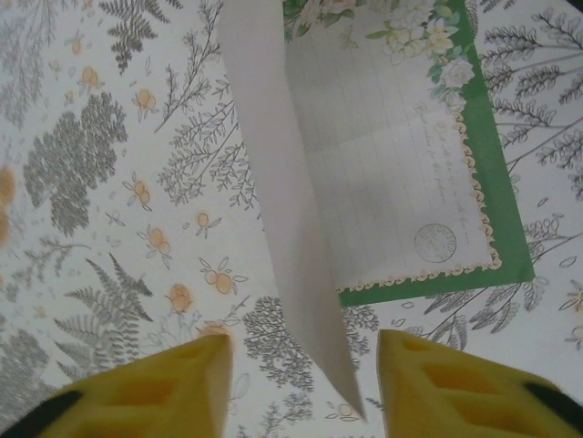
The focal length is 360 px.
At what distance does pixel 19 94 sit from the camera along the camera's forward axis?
0.296m

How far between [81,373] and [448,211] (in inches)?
12.15

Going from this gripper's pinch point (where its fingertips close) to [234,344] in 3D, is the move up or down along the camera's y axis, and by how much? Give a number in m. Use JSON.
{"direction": "down", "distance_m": 0.045}

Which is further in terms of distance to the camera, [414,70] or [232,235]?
[232,235]

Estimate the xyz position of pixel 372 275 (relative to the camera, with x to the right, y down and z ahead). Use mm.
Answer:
(40, 29, 185)

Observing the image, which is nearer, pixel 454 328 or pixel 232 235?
pixel 454 328

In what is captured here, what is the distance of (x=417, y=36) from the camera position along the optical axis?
167 millimetres

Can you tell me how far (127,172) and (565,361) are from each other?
0.895 feet

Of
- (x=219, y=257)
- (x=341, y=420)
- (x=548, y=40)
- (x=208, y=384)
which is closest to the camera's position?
(x=208, y=384)

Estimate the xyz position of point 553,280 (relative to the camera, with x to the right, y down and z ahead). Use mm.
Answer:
(112, 26, 152)

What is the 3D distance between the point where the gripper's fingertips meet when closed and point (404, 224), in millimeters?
103

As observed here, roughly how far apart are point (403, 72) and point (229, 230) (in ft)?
0.428

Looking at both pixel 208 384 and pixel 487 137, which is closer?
pixel 208 384

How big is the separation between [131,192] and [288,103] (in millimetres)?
133

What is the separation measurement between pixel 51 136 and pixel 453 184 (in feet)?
0.983

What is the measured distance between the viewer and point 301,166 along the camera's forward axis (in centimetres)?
19.6

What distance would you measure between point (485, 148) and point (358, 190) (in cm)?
6.1

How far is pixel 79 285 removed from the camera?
284mm

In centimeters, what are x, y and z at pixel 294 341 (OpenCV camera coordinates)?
(0.0, 7.1, 20.7)

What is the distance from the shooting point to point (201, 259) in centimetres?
23.0

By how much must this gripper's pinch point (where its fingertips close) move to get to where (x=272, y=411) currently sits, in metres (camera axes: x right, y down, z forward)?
(-0.015, 0.084, 0.123)

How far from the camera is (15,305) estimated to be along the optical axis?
324 millimetres

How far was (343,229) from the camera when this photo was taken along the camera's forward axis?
189mm

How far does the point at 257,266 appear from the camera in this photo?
21.3 cm

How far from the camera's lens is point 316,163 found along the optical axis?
0.193 m

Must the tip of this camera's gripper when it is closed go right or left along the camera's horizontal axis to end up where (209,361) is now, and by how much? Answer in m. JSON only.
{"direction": "left", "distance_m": 0.020}

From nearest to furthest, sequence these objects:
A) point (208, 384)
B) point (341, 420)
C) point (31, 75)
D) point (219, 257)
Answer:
point (208, 384) < point (341, 420) < point (219, 257) < point (31, 75)
